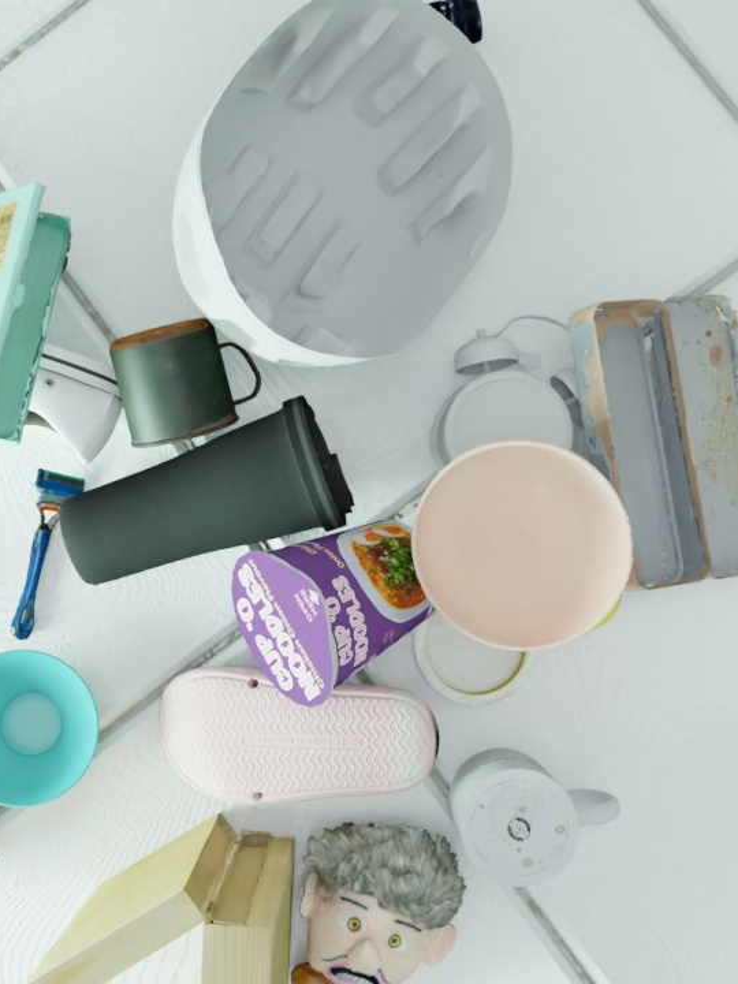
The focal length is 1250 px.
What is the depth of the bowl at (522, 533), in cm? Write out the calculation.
Edges: (412, 545), (632, 545)
Actual span across the view ≈ 15.8 cm
Span in the image = 632 - 412 = 220 px
Distance from the camera = focal length × actual span / span in the image = 1250 × 15.8 / 220 = 89.8 cm
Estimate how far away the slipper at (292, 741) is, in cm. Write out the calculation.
Edges: (159, 736), (438, 736)
Actual span across the view ≈ 21.6 cm
Span in the image = 438 - 159 = 279 px
Distance from the camera = focal length × actual span / span in the image = 1250 × 21.6 / 279 = 96.8 cm
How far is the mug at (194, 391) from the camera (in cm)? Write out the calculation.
Edges: (121, 402), (257, 365)
Actual span across the view ≈ 10.7 cm
Span in the image = √((257 - 121)² + (402 - 365)²) = 141 px
Distance from the camera = focal length × actual span / span in the image = 1250 × 10.7 / 141 = 94.9 cm
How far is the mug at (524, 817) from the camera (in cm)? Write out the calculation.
Edges: (469, 758), (608, 822)
Actual span across the view ≈ 11.4 cm
Span in the image = √((608 - 469)² + (822 - 758)²) = 153 px
Distance from the camera = focal length × actual span / span in the image = 1250 × 11.4 / 153 = 93.1 cm
